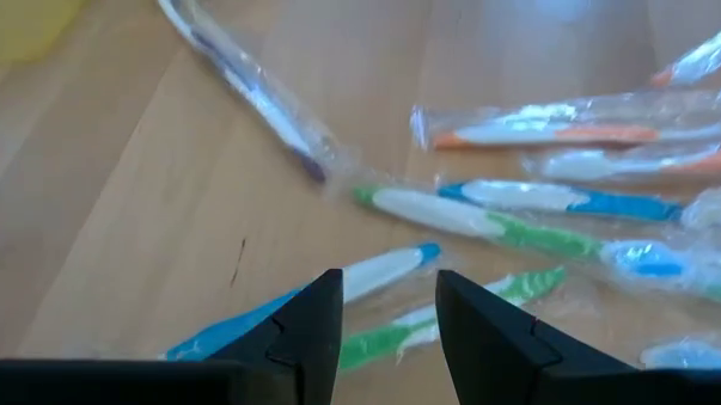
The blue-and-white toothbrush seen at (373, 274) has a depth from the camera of 6 inches.
